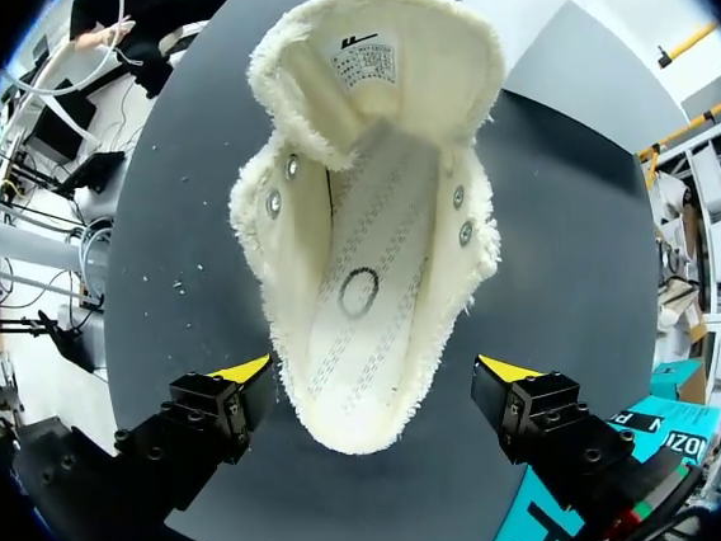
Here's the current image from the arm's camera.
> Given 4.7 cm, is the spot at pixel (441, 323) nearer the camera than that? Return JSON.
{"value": false}
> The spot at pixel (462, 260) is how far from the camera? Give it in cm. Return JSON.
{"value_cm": 9.3}
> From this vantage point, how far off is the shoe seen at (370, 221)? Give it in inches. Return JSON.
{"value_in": 6.8}
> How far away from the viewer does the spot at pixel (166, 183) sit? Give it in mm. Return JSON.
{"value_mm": 176}
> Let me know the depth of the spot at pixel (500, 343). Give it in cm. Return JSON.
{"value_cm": 18.0}
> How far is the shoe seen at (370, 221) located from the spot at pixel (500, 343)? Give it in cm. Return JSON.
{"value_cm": 13.4}
